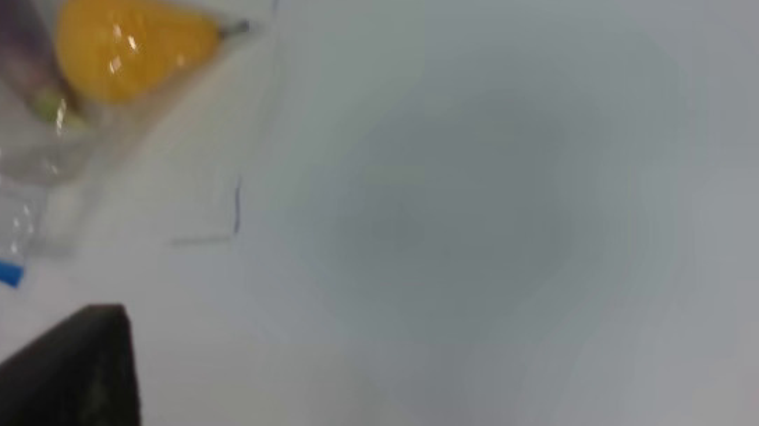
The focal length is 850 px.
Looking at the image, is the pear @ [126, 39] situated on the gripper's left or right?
left
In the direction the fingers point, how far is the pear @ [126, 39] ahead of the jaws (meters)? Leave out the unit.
0.374
